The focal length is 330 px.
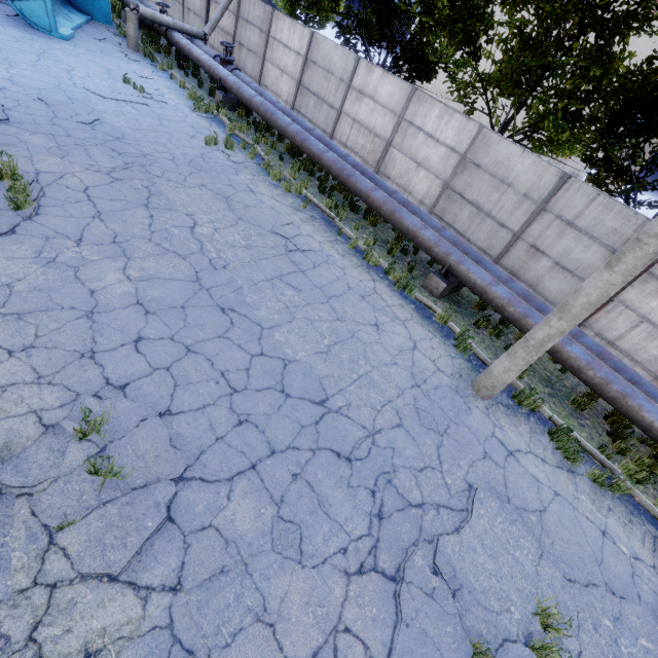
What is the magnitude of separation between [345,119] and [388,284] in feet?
28.4

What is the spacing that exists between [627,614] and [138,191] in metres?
11.2

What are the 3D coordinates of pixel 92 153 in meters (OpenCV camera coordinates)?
(-5.54, -4.10, 7.69)

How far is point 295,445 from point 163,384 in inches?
76.3

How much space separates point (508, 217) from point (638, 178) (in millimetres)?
5501

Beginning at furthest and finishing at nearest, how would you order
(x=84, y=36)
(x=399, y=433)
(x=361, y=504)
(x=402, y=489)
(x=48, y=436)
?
(x=84, y=36), (x=399, y=433), (x=402, y=489), (x=361, y=504), (x=48, y=436)

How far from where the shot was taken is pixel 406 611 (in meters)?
3.56

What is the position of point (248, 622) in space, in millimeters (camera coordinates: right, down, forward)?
(-747, 2718, 3047)

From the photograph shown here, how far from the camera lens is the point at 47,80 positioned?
9547 millimetres

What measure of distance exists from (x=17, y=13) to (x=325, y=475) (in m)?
18.8

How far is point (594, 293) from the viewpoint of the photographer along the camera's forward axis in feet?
16.5

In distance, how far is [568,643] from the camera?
399 centimetres

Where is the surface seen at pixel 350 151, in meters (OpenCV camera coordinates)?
(0.86, -7.28, 13.50)

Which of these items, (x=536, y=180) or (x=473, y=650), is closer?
(x=473, y=650)

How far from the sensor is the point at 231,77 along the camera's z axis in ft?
43.2

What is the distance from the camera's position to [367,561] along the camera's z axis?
12.4 feet

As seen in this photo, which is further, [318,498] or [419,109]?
[419,109]

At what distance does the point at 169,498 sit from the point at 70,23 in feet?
66.6

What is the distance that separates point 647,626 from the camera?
441 cm

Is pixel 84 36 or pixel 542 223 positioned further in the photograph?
pixel 84 36

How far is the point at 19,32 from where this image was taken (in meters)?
11.4

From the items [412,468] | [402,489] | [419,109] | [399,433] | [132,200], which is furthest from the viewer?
[419,109]

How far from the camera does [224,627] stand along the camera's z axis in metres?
2.96
